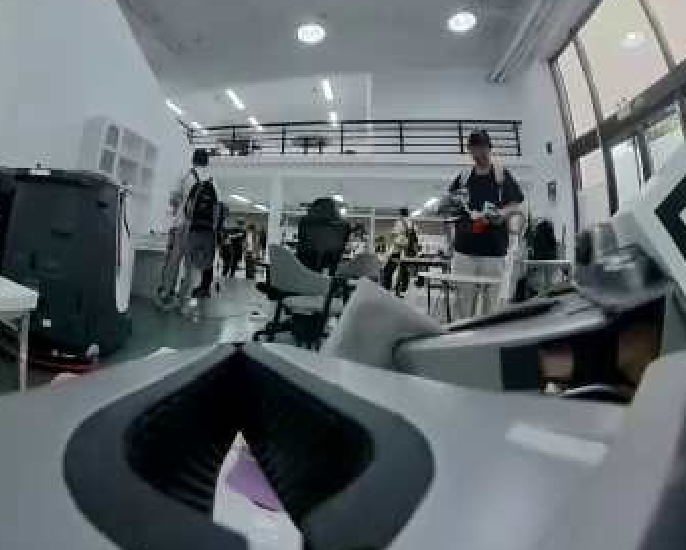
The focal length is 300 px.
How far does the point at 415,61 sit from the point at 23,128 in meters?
7.046

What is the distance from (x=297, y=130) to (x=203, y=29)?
11.066 ft

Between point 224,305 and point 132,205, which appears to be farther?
point 224,305

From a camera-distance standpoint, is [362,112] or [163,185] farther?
[362,112]

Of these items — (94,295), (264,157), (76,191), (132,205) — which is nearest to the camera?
(76,191)

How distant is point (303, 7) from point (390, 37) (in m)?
2.036

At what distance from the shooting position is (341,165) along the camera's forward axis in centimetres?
600.4

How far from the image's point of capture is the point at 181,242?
257.2 cm

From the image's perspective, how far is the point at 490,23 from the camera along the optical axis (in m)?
5.103

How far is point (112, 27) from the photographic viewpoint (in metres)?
1.873

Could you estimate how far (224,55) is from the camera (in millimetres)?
5565

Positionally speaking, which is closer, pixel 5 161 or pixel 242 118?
pixel 5 161

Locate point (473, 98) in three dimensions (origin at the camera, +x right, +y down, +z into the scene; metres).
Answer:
(3.122, -3.621, 6.195)

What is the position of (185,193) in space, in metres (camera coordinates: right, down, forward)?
(-1.486, -0.748, 2.589)

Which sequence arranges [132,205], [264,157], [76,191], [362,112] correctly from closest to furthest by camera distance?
[76,191], [132,205], [264,157], [362,112]

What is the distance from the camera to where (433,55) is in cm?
575.7

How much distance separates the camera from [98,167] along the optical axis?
2.033 m

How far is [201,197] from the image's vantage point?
2630 millimetres

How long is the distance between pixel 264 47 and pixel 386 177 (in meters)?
4.055

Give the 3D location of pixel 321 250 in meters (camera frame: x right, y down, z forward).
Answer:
(-0.148, -0.172, 2.242)

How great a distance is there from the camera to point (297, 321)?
245.2 centimetres

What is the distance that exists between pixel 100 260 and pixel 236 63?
21.859 ft

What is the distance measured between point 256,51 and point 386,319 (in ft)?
24.960
